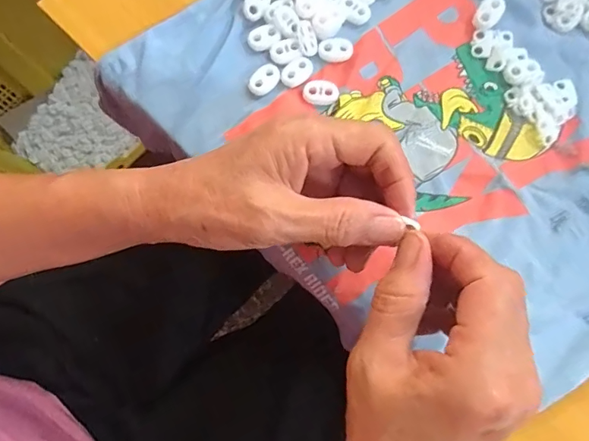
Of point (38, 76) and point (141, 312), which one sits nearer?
point (141, 312)

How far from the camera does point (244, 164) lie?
0.689 ft

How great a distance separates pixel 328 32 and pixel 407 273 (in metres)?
0.175

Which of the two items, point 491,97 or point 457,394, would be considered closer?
point 457,394

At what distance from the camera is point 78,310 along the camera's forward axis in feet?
1.269

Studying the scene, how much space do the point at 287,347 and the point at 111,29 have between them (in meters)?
0.310

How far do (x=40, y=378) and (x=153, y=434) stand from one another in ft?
0.344

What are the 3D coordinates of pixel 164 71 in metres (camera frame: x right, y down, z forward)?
(-0.087, -0.099, 0.299)

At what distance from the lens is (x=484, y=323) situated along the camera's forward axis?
0.181 m

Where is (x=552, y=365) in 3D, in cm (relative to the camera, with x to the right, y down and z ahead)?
(14.8, 8.3, 26.7)

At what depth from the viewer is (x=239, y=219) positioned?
20.5 centimetres

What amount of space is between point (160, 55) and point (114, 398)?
28.5 cm

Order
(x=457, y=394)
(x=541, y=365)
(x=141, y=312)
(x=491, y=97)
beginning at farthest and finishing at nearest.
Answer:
(x=141, y=312), (x=491, y=97), (x=541, y=365), (x=457, y=394)

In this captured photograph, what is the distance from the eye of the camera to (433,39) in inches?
12.00

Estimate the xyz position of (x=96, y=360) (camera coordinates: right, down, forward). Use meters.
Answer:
(-0.171, 0.121, 0.387)

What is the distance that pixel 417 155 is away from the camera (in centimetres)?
29.2

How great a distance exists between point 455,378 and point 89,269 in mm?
325

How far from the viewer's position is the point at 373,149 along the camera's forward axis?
21.1cm

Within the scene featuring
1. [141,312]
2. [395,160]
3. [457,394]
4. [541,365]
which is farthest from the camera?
[141,312]

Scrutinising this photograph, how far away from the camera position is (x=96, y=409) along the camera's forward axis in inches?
14.87

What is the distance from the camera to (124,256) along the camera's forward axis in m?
0.401

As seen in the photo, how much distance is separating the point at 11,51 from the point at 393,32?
697 mm

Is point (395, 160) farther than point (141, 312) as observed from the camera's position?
No
